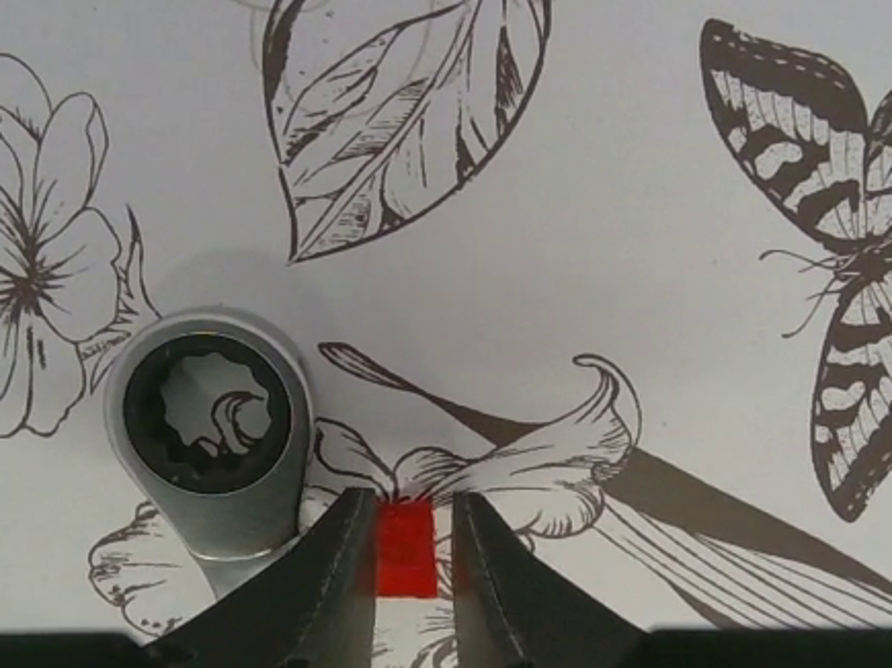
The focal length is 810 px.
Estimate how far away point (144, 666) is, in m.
0.040
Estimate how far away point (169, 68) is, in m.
0.128
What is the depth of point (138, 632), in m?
0.155
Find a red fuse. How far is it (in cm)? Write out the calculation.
Pixel: (404, 529)
Endpoints: (408, 503), (408, 597)
Size in the image = 597 - 503 = 94 px
Real size ~ 1.8 cm
Distance = focal length * real size / size in the image = 810 * 1.8 / 94 = 15.5 cm
